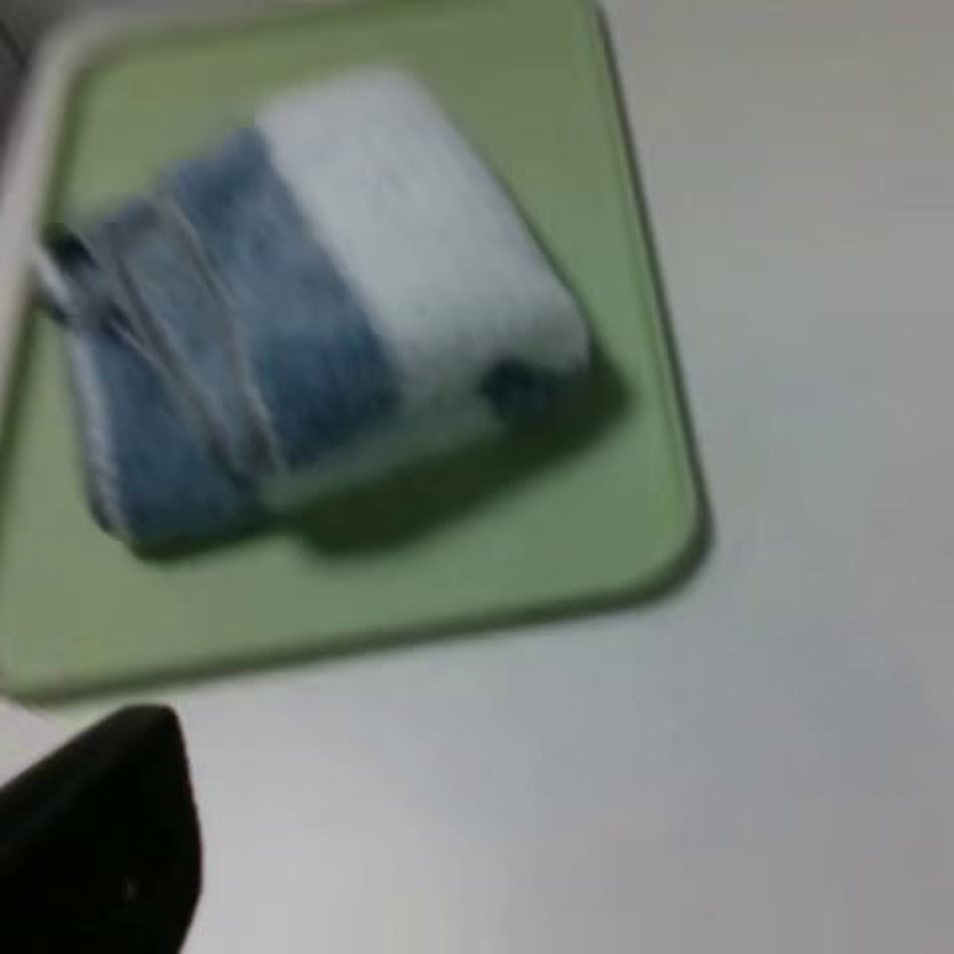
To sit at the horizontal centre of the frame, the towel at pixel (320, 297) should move right.
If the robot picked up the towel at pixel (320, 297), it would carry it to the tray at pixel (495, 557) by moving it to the right in the frame.
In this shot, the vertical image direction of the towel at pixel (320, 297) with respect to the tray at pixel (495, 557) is up.
